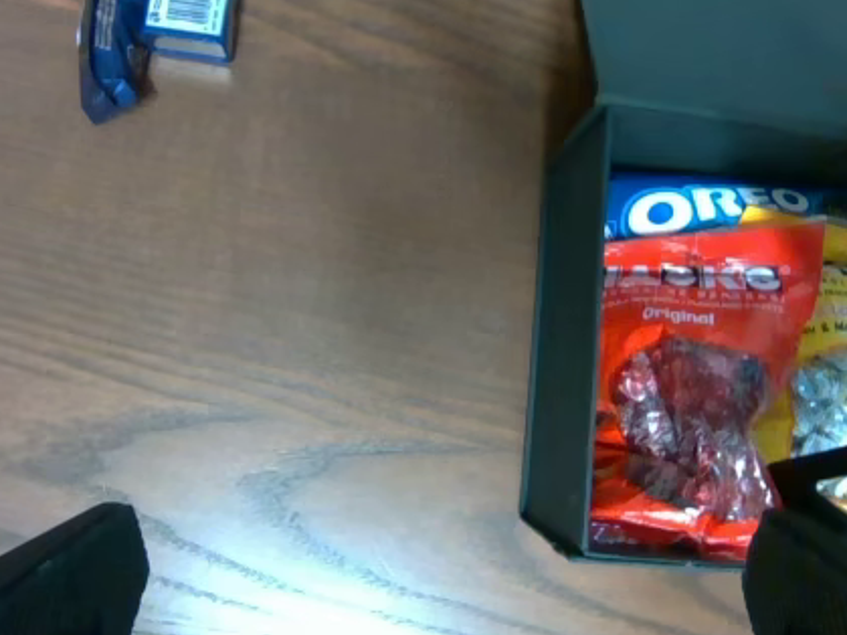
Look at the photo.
| approach-axis distance from fingertips to the dark blue foil-wrapped roll at pixel (114, 47) | 24.9 centimetres |
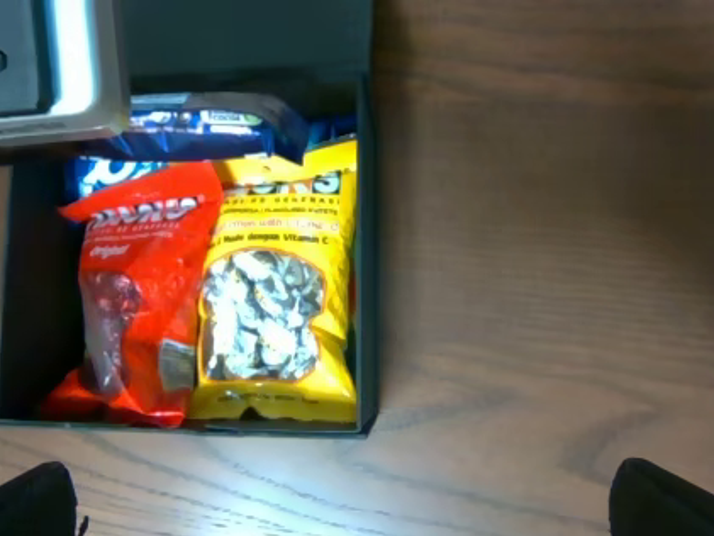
| approach-axis distance from fingertips to the yellow packet at pixel (273, 372) | 18.5 centimetres |
